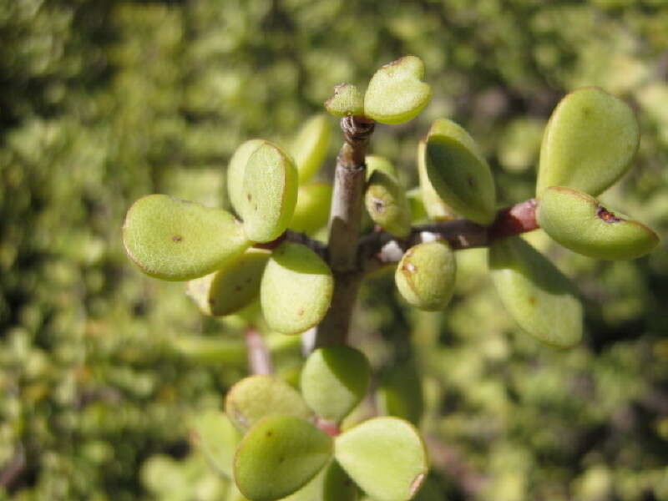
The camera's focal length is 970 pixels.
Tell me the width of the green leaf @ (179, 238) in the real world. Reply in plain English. Around 0.4 inches across.
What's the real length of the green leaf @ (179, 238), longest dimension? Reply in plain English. Approximately 0.6 inches.
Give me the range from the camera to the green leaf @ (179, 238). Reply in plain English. 4.6 inches or so.
